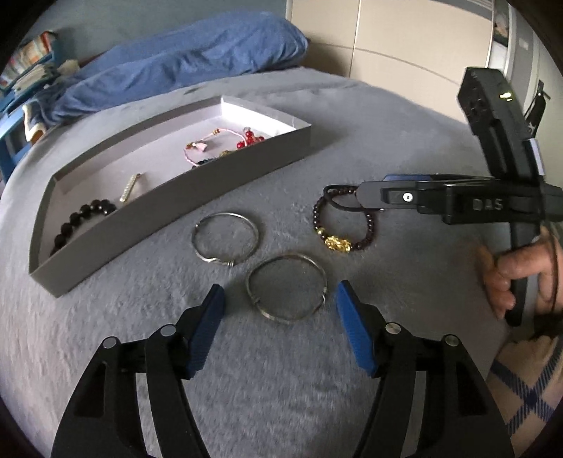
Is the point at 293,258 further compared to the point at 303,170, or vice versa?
the point at 303,170

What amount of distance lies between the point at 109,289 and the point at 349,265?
16.6cm

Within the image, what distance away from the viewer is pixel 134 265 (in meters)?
0.13

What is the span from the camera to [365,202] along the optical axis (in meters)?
0.14

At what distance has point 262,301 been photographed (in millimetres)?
117

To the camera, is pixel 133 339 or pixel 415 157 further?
pixel 415 157

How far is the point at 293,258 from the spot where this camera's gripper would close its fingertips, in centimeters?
2.2

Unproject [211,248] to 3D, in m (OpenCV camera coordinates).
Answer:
(-0.047, 0.011, 0.140)

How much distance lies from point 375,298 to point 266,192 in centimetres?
11.9

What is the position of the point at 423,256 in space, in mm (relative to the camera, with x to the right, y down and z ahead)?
(109, 18, 140)

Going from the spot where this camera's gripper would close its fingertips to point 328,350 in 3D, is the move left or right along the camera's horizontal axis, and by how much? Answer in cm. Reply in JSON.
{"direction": "right", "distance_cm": 2.5}

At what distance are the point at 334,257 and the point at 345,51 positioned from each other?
5.459ft

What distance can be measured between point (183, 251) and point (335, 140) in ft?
0.75

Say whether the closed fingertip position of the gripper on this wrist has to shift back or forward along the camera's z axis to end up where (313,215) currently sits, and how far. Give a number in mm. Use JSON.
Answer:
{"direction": "forward", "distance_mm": 32}

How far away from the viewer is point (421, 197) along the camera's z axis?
0.10 meters

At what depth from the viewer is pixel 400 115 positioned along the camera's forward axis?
408 mm

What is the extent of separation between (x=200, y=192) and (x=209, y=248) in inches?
1.82

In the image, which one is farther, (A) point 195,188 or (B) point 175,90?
(B) point 175,90

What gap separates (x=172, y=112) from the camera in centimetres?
24.9

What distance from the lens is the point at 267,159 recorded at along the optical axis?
0.613 ft

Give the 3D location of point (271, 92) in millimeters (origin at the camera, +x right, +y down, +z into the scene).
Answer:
(-24, -344, 453)

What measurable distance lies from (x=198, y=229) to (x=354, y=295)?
0.11m

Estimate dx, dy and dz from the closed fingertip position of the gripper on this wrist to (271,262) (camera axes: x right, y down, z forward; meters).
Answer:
(-0.006, -0.016, 0.004)

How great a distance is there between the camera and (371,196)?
137 mm

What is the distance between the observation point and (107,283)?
0.11 metres

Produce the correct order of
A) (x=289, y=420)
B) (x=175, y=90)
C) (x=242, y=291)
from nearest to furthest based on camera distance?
(x=289, y=420) < (x=242, y=291) < (x=175, y=90)

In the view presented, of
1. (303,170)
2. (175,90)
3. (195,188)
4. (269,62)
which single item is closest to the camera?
(195,188)
